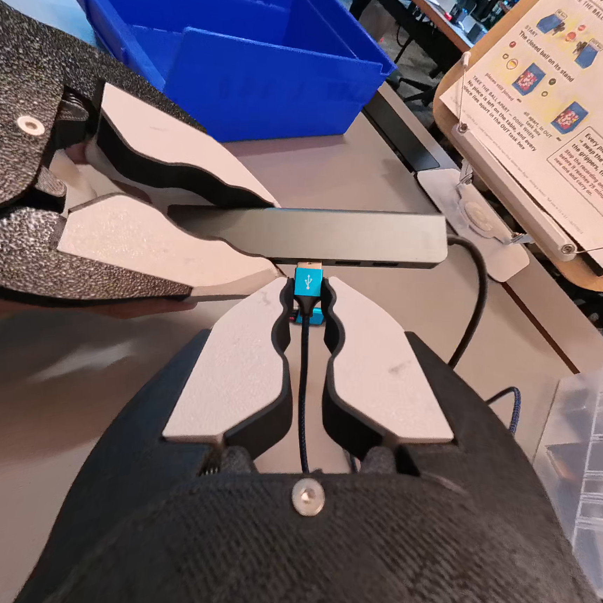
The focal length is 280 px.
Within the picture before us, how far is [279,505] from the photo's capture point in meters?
0.05

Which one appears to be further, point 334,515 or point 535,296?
point 535,296

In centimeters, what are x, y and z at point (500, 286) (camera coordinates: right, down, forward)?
(30.6, -2.4, 42.4)

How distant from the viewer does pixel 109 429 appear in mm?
66

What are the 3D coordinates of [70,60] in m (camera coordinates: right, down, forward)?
(-0.080, -0.084, 0.100)

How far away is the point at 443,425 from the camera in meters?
0.07

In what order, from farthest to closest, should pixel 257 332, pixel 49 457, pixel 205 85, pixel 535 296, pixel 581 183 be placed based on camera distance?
pixel 535 296
pixel 581 183
pixel 205 85
pixel 49 457
pixel 257 332

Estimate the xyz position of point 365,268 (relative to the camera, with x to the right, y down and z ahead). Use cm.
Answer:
(7.4, -3.8, 31.8)

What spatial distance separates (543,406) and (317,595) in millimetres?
429

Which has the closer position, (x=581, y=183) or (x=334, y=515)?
(x=334, y=515)

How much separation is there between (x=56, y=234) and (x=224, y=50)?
0.22m

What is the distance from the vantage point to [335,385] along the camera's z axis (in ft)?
0.25

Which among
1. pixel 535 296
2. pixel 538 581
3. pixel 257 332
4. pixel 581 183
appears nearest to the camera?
pixel 538 581

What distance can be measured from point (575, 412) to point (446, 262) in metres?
0.22

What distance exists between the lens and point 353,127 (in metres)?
0.45

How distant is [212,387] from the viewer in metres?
0.08

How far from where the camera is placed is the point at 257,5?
1.270 feet

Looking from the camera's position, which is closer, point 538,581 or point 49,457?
point 538,581

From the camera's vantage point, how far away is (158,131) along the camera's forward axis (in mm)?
115

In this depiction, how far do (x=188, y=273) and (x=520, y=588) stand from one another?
4.47 inches

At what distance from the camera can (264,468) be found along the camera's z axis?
19.0 cm

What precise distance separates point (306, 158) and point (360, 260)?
28.4cm

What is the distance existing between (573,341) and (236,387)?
581mm
